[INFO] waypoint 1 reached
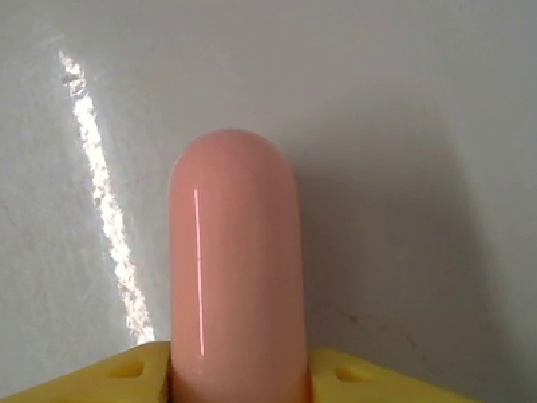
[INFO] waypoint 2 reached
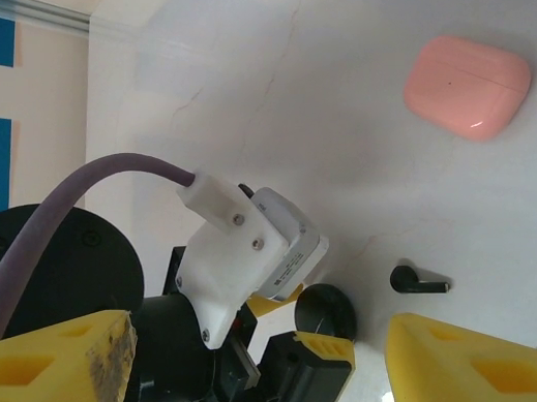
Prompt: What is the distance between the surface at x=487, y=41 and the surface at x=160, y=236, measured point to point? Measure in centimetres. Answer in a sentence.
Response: Measured point to point, the surface at x=487, y=41 and the surface at x=160, y=236 are 41.9 cm apart.

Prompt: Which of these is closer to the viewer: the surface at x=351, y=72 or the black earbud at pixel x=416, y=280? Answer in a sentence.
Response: Of the two, the surface at x=351, y=72 and the black earbud at pixel x=416, y=280, the one nearest the camera is the black earbud at pixel x=416, y=280.

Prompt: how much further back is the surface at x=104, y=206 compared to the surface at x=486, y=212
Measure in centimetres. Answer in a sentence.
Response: Along the viewing axis, the surface at x=104, y=206 lies beyond the surface at x=486, y=212 by 49.7 cm.

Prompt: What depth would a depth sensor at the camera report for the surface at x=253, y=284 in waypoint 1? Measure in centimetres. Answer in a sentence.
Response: From where the picture was taken, the surface at x=253, y=284 in waypoint 1 is about 7.7 cm away.

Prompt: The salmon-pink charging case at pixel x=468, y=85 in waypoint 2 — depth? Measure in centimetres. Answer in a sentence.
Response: The distance from the camera to the salmon-pink charging case at pixel x=468, y=85 in waypoint 2 is 20.0 cm.

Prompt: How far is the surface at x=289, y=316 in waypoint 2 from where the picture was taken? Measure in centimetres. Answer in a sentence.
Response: The surface at x=289, y=316 in waypoint 2 appears at a camera distance of 32.8 cm.

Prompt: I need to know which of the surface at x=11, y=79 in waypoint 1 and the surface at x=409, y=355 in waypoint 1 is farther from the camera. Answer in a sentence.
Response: Given the surface at x=11, y=79 in waypoint 1 and the surface at x=409, y=355 in waypoint 1, the farther one from the lens is the surface at x=11, y=79 in waypoint 1.

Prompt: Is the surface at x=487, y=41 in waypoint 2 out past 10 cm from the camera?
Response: yes

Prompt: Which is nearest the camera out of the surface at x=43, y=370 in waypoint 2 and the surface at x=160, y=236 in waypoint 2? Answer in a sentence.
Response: Depth-wise, of the surface at x=43, y=370 in waypoint 2 and the surface at x=160, y=236 in waypoint 2, the nearer is the surface at x=43, y=370 in waypoint 2.

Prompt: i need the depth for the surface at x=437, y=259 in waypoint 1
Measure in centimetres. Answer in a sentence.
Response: The camera depth at the surface at x=437, y=259 in waypoint 1 is 10.8 cm.

